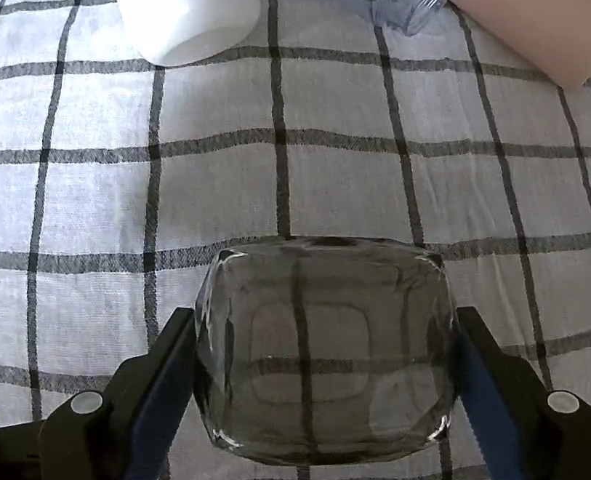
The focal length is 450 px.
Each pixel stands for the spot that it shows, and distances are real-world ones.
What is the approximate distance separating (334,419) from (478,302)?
126 mm

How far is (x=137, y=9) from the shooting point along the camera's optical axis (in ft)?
0.546

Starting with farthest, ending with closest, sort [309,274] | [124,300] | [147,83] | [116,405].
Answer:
1. [147,83]
2. [124,300]
3. [309,274]
4. [116,405]

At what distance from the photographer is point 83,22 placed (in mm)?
215

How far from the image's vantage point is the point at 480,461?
0.171m

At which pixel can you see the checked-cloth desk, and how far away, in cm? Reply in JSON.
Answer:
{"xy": [329, 142], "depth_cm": 20.6}

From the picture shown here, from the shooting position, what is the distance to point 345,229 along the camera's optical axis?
0.196 m

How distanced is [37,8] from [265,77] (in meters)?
0.159

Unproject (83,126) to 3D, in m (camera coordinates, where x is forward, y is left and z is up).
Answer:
(0.200, 0.106, 0.054)

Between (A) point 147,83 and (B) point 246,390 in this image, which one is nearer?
(B) point 246,390

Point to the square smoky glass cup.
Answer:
[325, 350]

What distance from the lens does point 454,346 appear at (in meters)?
0.097

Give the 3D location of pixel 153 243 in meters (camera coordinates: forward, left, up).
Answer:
(0.188, 0.062, -0.002)

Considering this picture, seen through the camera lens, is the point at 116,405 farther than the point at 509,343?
No

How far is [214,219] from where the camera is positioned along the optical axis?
7.60 inches

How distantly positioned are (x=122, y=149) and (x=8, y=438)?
156 mm

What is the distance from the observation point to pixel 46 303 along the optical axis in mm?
177

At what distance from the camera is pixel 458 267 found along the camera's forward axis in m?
0.195

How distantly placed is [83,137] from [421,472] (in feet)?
0.716
